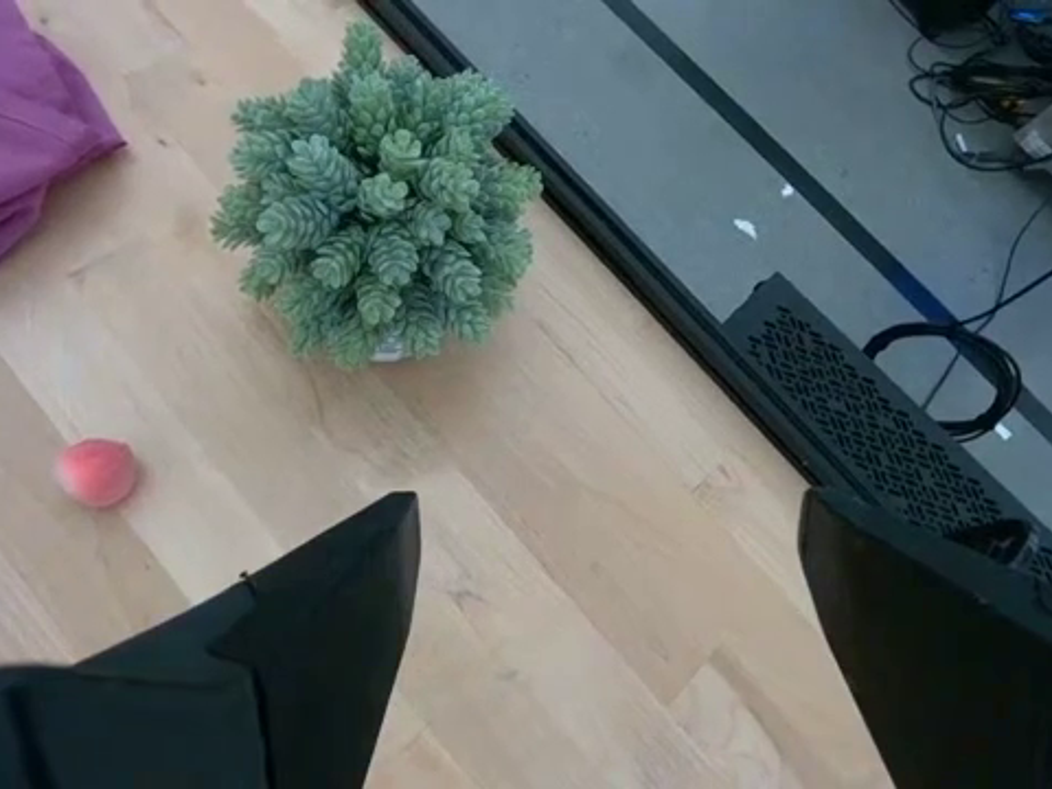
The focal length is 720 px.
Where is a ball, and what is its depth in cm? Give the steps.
Position in the image: (95, 470)
Endpoints: (97, 439), (97, 507)
Span in pixels = 507 - 439 = 68 px
True span: about 3.2 cm
Depth = focal length * true span / span in pixels = 720 * 3.2 / 68 = 33.9 cm
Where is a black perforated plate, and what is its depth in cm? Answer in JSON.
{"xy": [895, 456], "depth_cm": 80.6}
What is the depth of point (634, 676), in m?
0.380
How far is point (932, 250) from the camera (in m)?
1.691
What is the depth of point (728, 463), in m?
0.438
